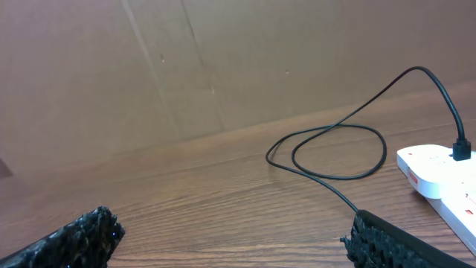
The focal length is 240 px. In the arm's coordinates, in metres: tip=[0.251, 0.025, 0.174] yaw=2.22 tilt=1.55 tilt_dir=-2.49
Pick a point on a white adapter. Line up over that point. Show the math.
White adapter: pixel (442, 177)
Spot straight below the gripper: below the image
Error right in the image ≈ 0.184 m
Error up in the image ≈ 0.137 m
Image right, in the arm's axes = (cos(yaw), sin(yaw)) = (cos(2.22), sin(2.22)) = (-0.605, 0.797)
Image up, in the arm's axes = (-sin(yaw), cos(yaw)) = (-0.797, -0.605)
Move = error right * image right + error up * image up = 0.184 * (-0.605, 0.797) + 0.137 * (-0.797, -0.605) = (-0.221, 0.064) m
New position = tip + move = (0.251, 0.025) + (-0.221, 0.064) = (0.030, 0.089) m
Length of the move = sqrt((-0.221)^2 + 0.064^2) = 0.230 m
Lined up already (within 0.02 m)? 0.230 >= 0.02, so no
